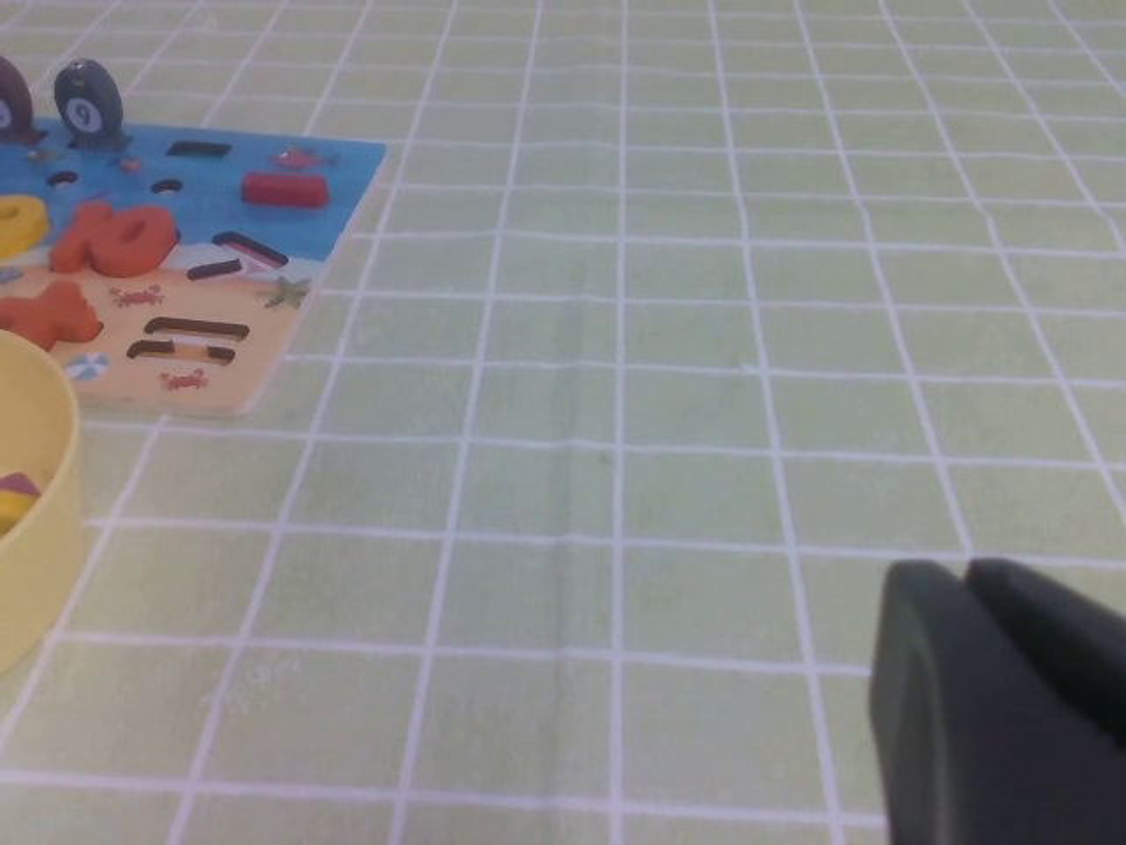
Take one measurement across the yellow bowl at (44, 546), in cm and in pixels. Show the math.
Physical size ~ 7.4 cm
Edge pixels: (43, 351), (43, 634)
Apparent size = 634 - 351 = 283 px
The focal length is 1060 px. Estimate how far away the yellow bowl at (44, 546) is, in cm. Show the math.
Depth = focal length * physical size / apparent size = 1060 * 7.4 / 283 = 27.7 cm
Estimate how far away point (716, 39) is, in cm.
55.5
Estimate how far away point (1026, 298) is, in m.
0.378
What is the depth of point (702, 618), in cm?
27.3
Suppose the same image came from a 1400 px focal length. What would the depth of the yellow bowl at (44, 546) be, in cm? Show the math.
Depth = focal length * physical size / apparent size = 1400 * 7.4 / 283 = 36.6 cm
